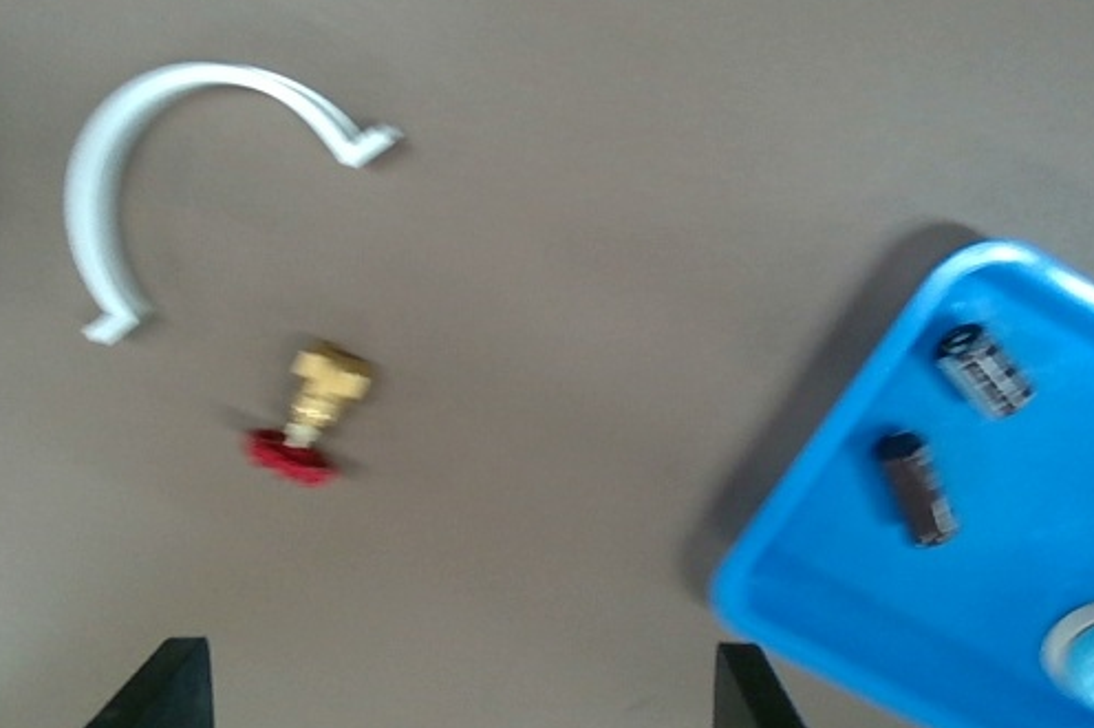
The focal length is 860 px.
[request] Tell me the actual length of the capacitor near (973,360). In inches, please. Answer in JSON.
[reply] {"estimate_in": 2.1}
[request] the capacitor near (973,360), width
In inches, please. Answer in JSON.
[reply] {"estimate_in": 1.2}
